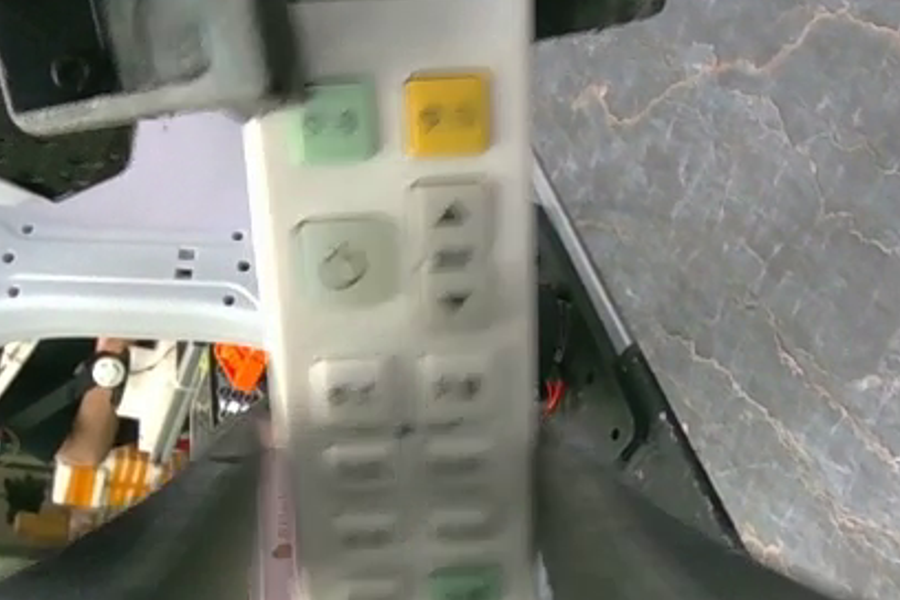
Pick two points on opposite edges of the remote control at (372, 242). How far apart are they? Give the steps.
Physical size ~ 3.6 cm
Edge pixels: (255, 244), (533, 241)
Apparent size = sqrt((533 - 255)**2 + (244 - 241)**2) = 278 px
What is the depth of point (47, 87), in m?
0.150
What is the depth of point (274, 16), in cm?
10.0
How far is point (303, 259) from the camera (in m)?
0.123
